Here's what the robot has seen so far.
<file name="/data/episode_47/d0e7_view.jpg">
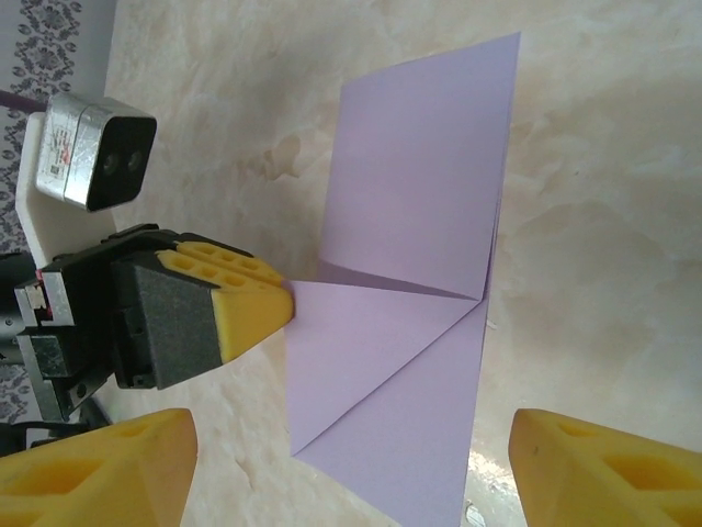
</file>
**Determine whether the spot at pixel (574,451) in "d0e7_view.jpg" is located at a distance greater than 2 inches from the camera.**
yep

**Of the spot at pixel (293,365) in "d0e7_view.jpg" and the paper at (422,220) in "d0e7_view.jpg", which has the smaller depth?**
the paper at (422,220) in "d0e7_view.jpg"

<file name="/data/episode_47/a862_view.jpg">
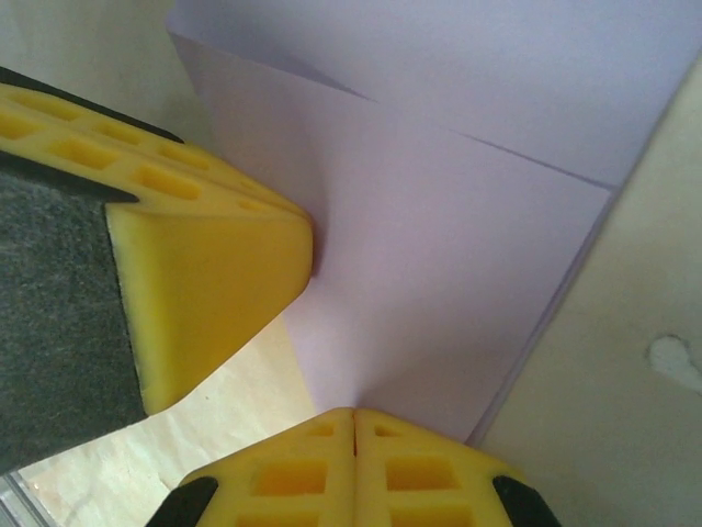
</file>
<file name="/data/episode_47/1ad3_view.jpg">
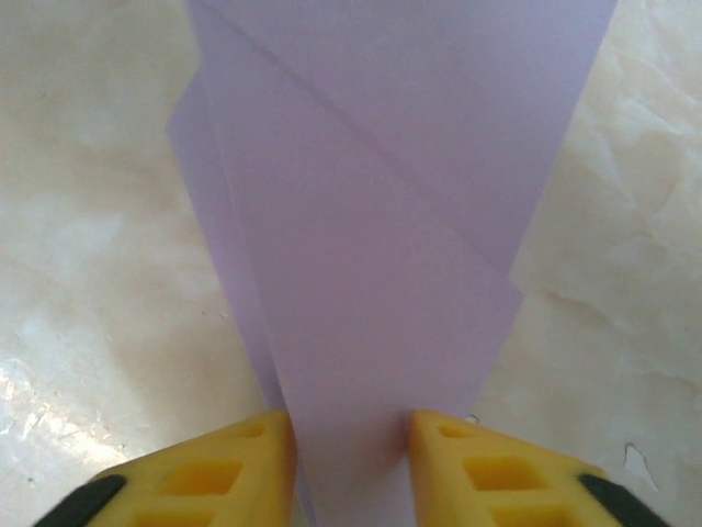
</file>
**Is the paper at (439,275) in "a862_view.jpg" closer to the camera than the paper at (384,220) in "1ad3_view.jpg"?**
yep

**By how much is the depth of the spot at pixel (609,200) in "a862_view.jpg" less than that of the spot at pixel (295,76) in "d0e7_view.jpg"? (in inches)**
7.9 inches

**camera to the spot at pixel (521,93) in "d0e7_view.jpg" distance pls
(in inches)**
6.1 inches

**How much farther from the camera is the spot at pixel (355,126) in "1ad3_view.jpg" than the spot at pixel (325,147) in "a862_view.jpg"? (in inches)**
1.1 inches

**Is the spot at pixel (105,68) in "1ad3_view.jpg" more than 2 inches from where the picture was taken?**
yep

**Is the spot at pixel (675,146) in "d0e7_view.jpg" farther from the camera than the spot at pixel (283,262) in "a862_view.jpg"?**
yep

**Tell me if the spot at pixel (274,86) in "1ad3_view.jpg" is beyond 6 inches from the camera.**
nope

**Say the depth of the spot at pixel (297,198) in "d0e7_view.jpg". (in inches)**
9.9 inches

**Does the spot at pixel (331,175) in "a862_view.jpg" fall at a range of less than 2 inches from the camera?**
nope

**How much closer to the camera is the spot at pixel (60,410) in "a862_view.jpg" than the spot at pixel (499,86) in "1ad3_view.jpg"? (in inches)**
2.3 inches

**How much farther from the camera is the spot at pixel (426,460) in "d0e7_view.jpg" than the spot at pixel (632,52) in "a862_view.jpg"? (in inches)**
4.4 inches

